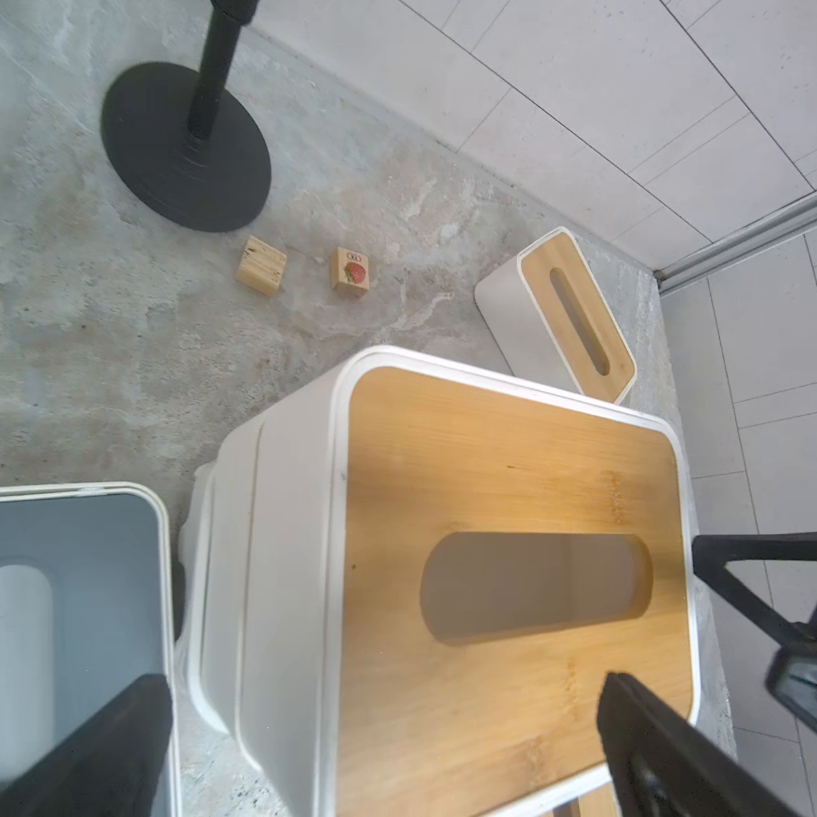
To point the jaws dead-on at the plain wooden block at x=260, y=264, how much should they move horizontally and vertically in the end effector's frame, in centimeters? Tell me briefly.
Move 9.2 centimeters to the left and 3.9 centimeters up.

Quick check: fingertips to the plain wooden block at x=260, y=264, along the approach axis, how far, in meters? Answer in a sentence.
The along-axis distance from the fingertips to the plain wooden block at x=260, y=264 works out to 0.279 meters.

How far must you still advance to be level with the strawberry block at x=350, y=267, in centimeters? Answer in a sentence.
The along-axis distance from the fingertips to the strawberry block at x=350, y=267 works out to 32.4 centimeters.

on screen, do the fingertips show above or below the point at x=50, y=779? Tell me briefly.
In the camera image, the fingertips are above the point at x=50, y=779.

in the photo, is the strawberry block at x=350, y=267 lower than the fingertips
No.

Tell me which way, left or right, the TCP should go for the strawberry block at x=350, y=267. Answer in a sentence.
Aligning the TCP with the strawberry block at x=350, y=267 requires a shift to the left.

